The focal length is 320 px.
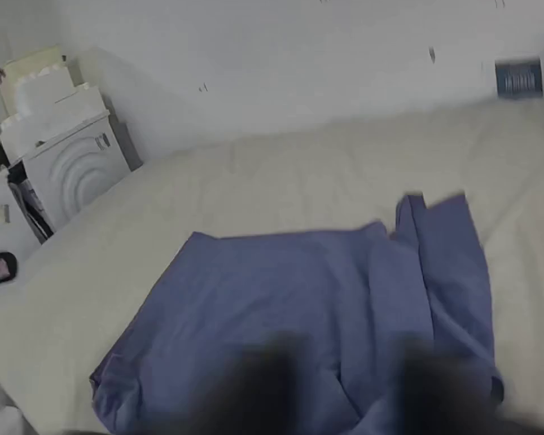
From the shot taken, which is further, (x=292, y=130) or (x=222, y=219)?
(x=292, y=130)

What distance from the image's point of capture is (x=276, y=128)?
1.324 meters

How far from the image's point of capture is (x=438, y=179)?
54.5cm

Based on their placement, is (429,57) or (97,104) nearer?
(429,57)

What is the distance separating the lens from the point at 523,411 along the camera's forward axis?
0.623ft

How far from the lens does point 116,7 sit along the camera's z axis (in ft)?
4.320

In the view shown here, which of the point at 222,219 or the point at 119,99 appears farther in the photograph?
the point at 119,99

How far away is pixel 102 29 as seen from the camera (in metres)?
1.424

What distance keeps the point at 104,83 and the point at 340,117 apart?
136.6cm

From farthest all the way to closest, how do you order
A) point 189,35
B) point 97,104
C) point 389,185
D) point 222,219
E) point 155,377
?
point 97,104 > point 189,35 > point 222,219 > point 389,185 > point 155,377

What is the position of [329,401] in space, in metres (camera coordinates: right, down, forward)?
(0.047, 0.182, 0.280)

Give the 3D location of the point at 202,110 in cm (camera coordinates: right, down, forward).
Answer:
(-33.6, -48.5, 143.2)

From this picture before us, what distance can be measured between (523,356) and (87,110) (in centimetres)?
187.7

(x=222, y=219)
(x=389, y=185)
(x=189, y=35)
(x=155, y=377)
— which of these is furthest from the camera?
(x=189, y=35)

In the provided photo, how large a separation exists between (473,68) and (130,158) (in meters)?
1.749

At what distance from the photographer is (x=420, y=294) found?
34.1cm

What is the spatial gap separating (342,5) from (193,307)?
1.050 m

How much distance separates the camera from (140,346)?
457 millimetres

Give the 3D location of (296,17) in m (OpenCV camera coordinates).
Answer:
(0.057, -0.736, 1.035)

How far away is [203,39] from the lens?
1235mm

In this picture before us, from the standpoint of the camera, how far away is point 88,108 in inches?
58.44

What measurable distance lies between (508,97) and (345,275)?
3.109 feet

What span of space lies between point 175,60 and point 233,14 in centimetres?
37.5
